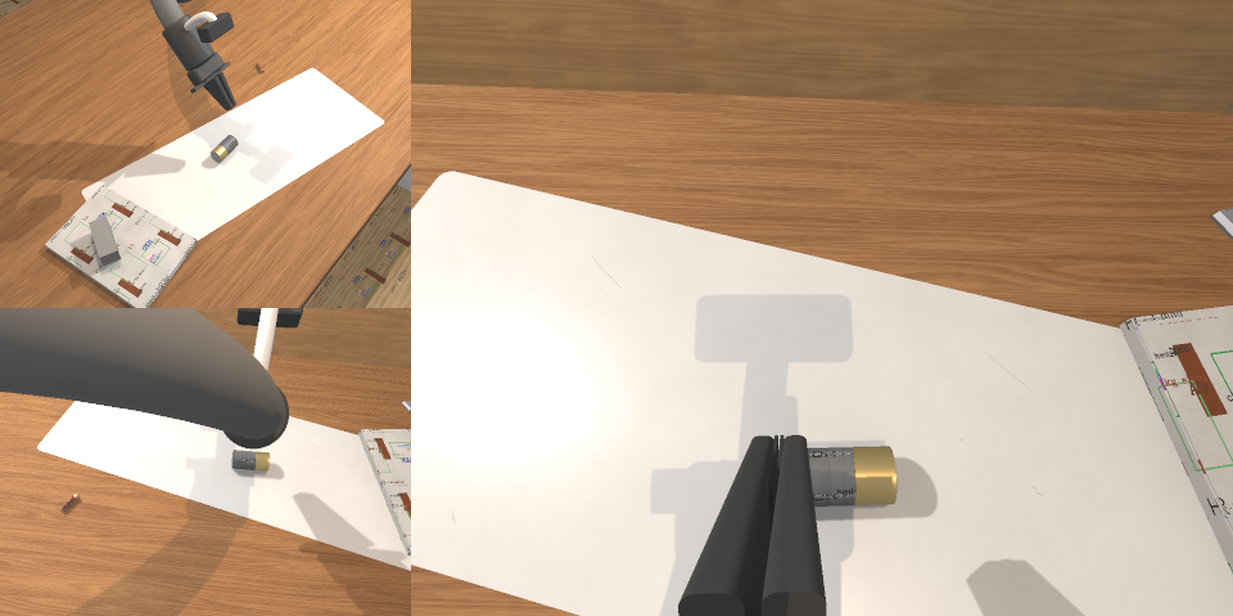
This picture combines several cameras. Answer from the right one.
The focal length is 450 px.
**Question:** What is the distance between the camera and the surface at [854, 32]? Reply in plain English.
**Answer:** By my estimate, the surface at [854, 32] is 21.4 inches from the camera.

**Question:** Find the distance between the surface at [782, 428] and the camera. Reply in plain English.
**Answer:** The distance between the camera and the surface at [782, 428] comes out to 9.3 inches.

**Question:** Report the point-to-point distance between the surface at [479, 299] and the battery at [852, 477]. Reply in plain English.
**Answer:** The real-world distance between the surface at [479, 299] and the battery at [852, 477] is approximately 9.1 inches.

